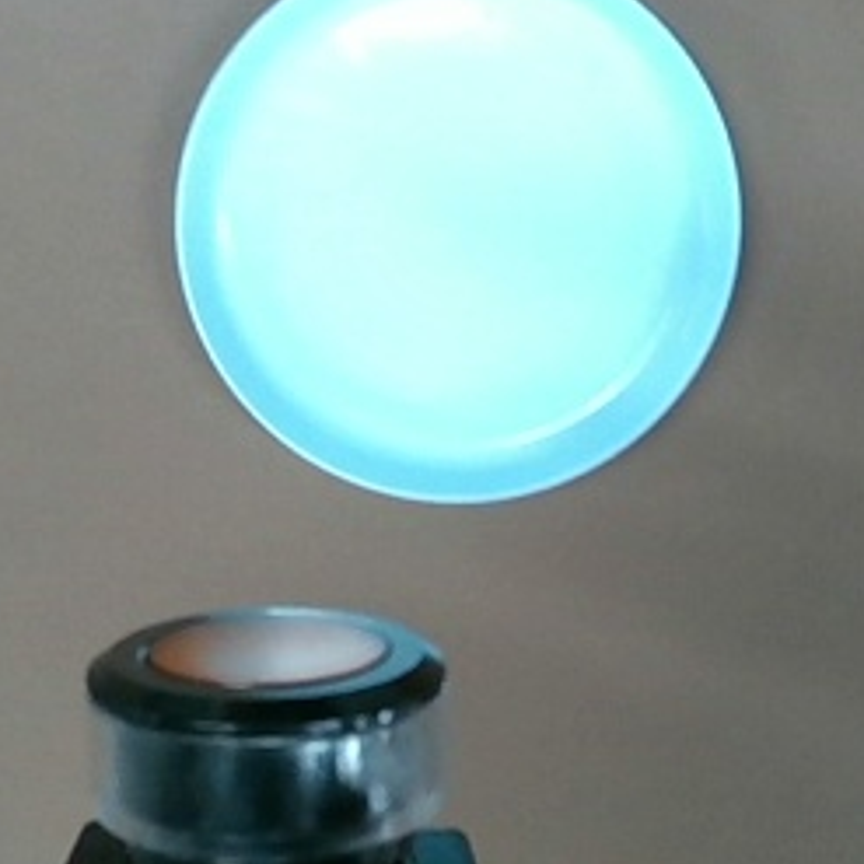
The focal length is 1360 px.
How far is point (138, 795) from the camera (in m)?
0.13
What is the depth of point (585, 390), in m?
0.47
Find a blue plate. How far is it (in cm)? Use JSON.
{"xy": [463, 173], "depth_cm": 45.7}
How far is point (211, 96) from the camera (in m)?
0.45
